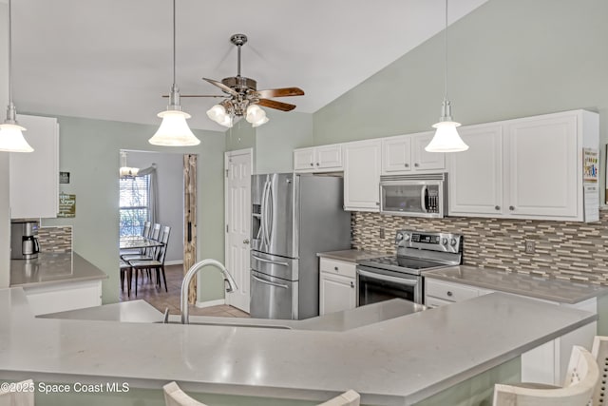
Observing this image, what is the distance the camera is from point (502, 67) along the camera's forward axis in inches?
132

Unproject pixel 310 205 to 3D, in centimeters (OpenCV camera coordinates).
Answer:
(6, 3, 421)

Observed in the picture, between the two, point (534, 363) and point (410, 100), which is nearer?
point (534, 363)

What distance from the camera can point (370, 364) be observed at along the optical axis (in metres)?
1.22

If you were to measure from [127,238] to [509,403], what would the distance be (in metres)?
7.20

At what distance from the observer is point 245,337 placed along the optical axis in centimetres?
144

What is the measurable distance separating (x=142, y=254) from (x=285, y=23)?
5058 mm

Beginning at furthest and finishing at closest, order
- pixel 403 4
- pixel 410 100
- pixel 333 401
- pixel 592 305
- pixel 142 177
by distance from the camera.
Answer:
pixel 142 177 > pixel 410 100 > pixel 403 4 > pixel 592 305 > pixel 333 401

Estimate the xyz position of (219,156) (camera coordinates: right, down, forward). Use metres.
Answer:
(-1.10, -0.61, 5.45)

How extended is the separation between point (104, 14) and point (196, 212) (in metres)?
2.87

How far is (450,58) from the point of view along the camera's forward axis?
12.2 feet

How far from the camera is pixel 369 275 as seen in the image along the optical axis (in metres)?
3.69

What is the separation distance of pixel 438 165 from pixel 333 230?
139cm

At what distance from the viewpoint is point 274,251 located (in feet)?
14.2

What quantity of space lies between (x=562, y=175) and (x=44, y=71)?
13.4 ft

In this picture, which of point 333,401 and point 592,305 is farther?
point 592,305

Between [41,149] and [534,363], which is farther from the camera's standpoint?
[41,149]

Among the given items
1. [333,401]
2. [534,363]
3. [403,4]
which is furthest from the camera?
[403,4]

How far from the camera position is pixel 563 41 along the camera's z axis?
2.98m

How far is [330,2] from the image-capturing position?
311 centimetres

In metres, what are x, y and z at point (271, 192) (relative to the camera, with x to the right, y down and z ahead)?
(-0.34, -0.11, 4.36)

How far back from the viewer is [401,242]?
410 centimetres

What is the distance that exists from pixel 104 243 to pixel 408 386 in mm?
4351
